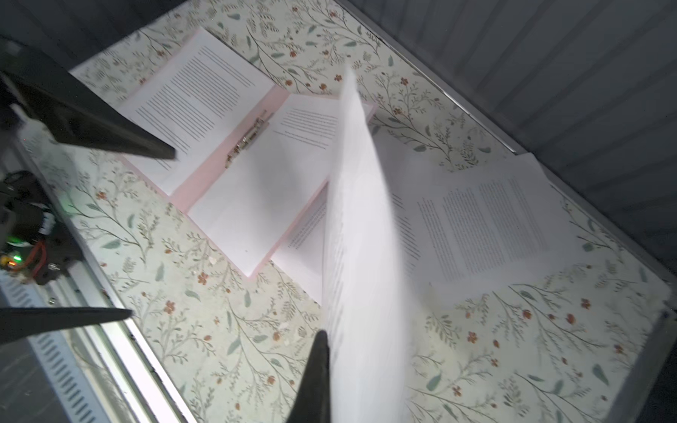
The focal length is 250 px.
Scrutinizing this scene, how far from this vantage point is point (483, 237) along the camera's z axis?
47.9cm

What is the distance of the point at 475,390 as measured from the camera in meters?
0.42

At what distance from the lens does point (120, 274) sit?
16.58 inches

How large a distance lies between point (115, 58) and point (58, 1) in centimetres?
11.6

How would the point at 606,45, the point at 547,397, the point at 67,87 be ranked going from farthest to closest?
the point at 547,397 > the point at 606,45 > the point at 67,87

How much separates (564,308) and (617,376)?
0.11 metres

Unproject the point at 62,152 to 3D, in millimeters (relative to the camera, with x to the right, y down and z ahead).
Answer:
(-530, -107, 466)

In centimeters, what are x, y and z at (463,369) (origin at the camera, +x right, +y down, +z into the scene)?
(19.8, 23.4, 42.3)

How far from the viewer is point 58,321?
4.71 inches

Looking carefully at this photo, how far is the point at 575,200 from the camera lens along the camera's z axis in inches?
20.17

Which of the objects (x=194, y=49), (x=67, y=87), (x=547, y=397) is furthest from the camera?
(x=194, y=49)

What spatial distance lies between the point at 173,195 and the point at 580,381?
2.440 ft

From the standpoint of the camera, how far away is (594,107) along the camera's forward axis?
0.42m

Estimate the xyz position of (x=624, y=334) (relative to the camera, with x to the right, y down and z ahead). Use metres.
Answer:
(0.479, 0.191, 0.453)

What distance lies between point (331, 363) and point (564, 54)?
1.818ft

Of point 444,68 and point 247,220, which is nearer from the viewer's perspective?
point 247,220

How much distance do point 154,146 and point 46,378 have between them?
0.47 meters

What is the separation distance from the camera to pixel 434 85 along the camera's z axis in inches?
22.03

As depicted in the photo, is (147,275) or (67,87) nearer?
(67,87)

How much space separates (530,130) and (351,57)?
1.315 feet

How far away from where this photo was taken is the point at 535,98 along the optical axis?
1.557 ft

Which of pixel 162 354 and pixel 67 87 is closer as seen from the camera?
pixel 67 87

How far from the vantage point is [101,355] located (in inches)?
15.39
